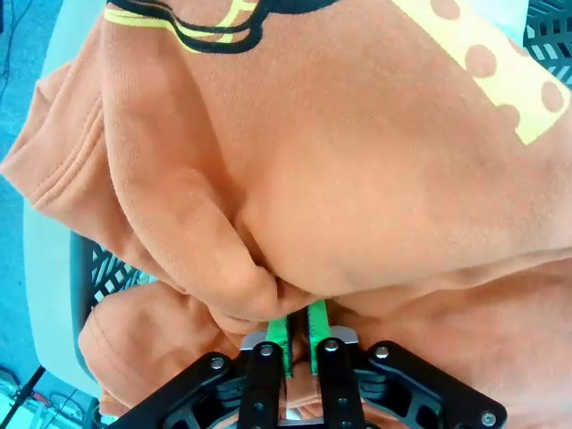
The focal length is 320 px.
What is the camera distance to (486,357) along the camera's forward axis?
0.111 meters

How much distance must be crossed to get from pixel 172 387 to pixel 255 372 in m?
0.027

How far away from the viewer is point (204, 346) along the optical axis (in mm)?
133

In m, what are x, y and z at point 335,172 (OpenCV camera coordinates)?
(0.016, -0.014, 0.102)

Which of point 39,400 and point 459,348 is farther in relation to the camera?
point 39,400

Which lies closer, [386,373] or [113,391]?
[386,373]

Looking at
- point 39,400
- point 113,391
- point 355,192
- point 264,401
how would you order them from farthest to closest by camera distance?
point 39,400
point 113,391
point 355,192
point 264,401

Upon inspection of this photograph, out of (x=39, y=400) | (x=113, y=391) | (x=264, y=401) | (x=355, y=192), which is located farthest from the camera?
(x=39, y=400)

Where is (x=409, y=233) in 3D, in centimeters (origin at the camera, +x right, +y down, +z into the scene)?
(4.0, 0.6, 9.8)

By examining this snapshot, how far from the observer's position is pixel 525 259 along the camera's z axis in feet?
0.338

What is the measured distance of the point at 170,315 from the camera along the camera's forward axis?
0.135m

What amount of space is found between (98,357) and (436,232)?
15.1 centimetres

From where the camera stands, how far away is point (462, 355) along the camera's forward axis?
4.47 inches

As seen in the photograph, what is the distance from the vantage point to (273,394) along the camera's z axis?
0.270 feet

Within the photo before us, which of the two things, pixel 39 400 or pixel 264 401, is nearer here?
pixel 264 401

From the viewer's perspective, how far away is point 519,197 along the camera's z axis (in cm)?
8.9

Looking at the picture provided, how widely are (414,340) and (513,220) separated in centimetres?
6.4

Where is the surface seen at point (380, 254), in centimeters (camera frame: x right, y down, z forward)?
(3.1, 1.2, 10.0)

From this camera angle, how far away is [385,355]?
9.6 cm

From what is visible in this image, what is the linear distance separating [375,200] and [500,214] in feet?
0.143

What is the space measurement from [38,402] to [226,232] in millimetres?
2873

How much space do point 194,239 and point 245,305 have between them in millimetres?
28

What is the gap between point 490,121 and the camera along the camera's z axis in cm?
9.0
